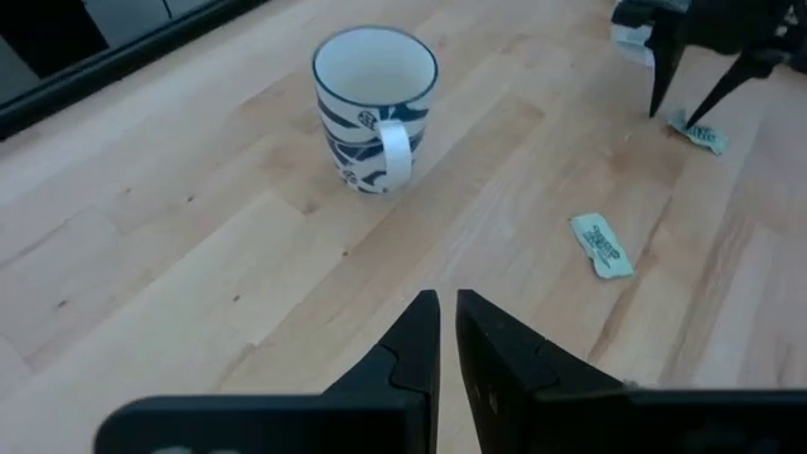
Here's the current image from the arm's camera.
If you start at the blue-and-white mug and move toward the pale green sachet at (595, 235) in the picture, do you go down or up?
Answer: down
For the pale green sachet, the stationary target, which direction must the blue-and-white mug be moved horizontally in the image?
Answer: right
